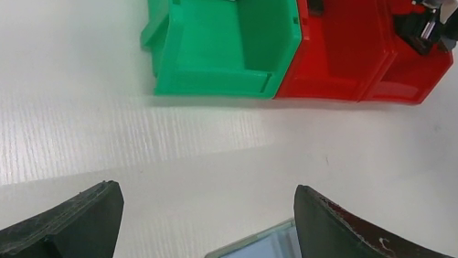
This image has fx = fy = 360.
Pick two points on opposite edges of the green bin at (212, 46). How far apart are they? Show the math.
True size ≈ 12.9 cm
Opposite edges: (149, 12), (297, 12)
Size in the image = 297 - 149 = 148 px
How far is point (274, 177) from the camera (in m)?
0.371
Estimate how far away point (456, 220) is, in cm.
51.5
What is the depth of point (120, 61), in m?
0.310
